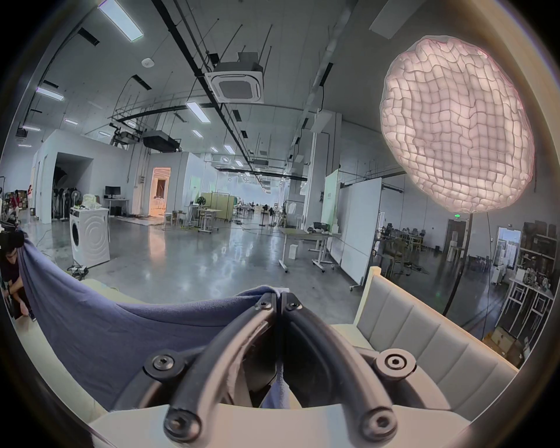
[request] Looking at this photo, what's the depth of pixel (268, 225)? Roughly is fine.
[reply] 23ft
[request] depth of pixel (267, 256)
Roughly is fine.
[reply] 12ft
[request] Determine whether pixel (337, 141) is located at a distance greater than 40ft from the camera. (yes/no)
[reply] No
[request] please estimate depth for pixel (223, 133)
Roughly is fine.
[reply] 21ft
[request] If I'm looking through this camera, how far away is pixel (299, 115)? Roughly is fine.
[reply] 18ft
